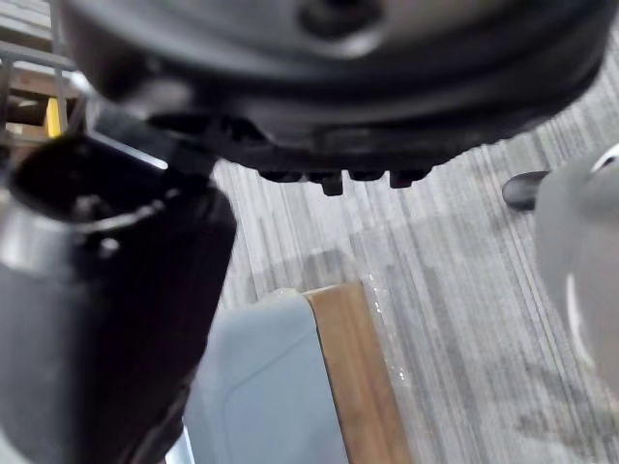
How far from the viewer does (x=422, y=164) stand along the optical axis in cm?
7.6

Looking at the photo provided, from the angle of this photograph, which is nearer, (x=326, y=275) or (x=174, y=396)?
(x=174, y=396)

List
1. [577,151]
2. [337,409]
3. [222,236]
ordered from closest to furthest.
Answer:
[222,236] → [577,151] → [337,409]

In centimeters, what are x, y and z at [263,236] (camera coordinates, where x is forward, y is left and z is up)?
(104.3, 18.5, 0.2)

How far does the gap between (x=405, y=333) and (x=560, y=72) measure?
761mm

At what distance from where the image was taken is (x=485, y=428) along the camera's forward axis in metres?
0.648

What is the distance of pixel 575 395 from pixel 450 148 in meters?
0.722

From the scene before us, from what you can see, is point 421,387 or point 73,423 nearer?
point 73,423

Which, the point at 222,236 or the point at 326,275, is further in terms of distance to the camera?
the point at 326,275

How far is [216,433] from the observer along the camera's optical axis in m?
0.421

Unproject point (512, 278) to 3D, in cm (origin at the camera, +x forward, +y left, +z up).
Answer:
(57.8, -38.3, -8.2)

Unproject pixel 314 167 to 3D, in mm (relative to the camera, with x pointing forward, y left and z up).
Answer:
(78, 0, 18)

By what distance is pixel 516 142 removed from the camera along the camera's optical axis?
54.4cm

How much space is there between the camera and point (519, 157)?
0.544 metres

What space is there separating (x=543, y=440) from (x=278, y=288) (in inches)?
30.26

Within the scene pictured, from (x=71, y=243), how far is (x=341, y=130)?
53mm

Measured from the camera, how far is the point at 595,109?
1.547ft

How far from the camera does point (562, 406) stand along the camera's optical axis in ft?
1.812

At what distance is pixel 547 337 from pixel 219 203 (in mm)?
695

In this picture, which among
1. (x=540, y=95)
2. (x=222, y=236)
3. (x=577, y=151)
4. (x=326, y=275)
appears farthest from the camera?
(x=326, y=275)

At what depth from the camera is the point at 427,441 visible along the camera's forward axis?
29.13 inches

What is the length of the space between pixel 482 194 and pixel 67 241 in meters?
0.663

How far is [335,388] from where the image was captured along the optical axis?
2.195 feet
